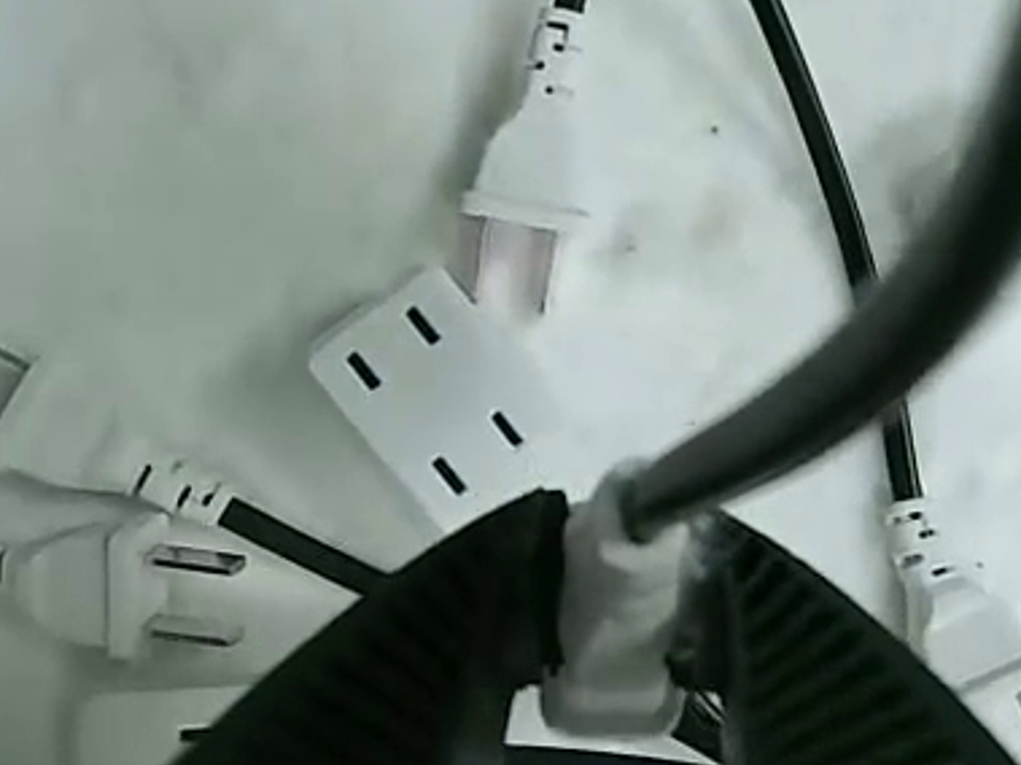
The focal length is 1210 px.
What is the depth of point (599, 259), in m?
0.222
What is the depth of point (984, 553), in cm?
22.2
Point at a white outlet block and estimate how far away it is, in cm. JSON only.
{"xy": [443, 397], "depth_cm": 19.6}
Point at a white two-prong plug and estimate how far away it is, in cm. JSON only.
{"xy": [612, 655], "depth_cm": 12.5}
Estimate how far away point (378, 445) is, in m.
0.193
